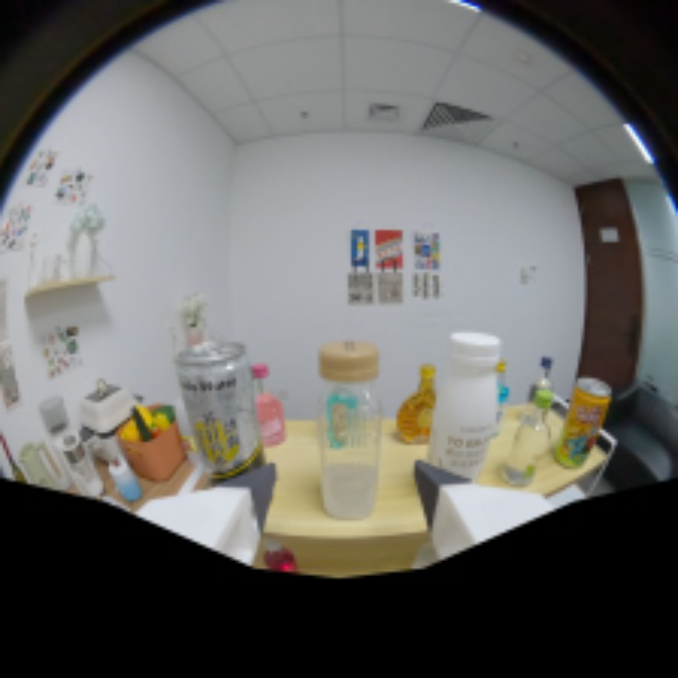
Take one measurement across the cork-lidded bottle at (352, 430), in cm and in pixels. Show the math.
Real size ≈ 3.8 cm
Edges: (323, 431), (381, 430)
Size in the image = sqrt((381 - 323)^2 + (431 - 430)^2) = 58 px
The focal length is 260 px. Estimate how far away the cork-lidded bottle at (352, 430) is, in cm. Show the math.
Depth = focal length * real size / size in the image = 260 * 3.8 / 58 = 17.0 cm
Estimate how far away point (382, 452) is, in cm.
28.1
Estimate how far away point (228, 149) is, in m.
1.57
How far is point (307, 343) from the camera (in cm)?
206.0
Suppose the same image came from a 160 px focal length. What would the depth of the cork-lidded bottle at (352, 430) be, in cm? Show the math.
Depth = focal length * real size / size in the image = 160 * 3.8 / 58 = 10.5 cm
